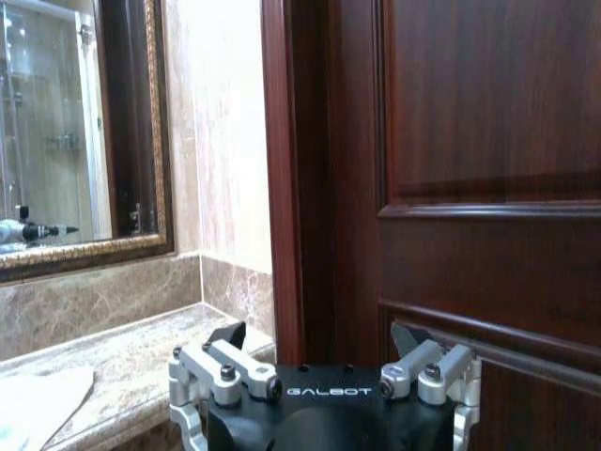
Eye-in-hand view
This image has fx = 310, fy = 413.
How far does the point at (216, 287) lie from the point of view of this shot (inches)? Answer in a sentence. The point at (216, 287) is at a depth of 33.2 inches.
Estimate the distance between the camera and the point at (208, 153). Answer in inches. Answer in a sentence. The point at (208, 153) sits 33.9 inches from the camera.
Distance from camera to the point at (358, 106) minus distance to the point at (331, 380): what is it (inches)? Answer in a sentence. Along the optical axis, the point at (358, 106) lies beyond the point at (331, 380) by 18.3 inches.
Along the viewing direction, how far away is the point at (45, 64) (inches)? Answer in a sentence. The point at (45, 64) has a depth from the camera of 63.4 inches.
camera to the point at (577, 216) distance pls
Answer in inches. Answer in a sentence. Measured from the camera, the point at (577, 216) is 14.6 inches away.
